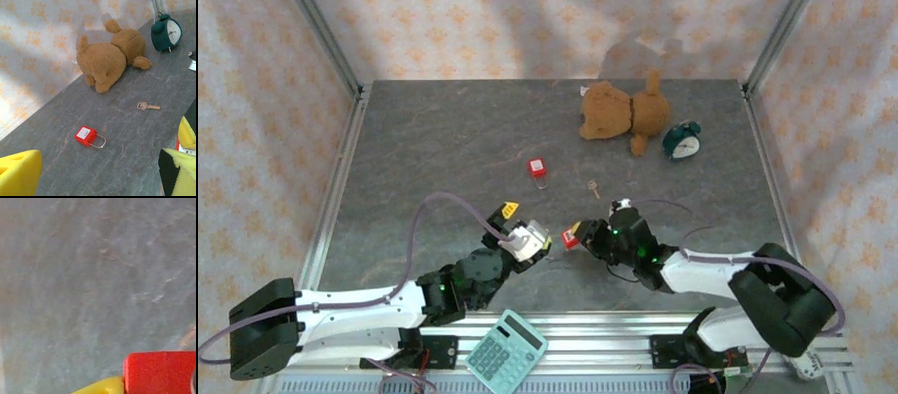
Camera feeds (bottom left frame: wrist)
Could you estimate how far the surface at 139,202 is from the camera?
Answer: The z-distance from the camera to the surface at 139,202 is 20.2cm.
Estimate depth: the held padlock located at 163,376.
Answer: Looking through the camera, the held padlock located at 163,376 is about 8.6cm away.
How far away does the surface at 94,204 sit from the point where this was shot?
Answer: The surface at 94,204 sits 25.9cm from the camera.
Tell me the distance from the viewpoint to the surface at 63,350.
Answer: From the lens, the surface at 63,350 is about 35.3cm away.
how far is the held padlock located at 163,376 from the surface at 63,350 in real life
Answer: The surface at 63,350 and the held padlock located at 163,376 sit about 27.2cm from each other.
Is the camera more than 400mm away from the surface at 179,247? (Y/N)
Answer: N.
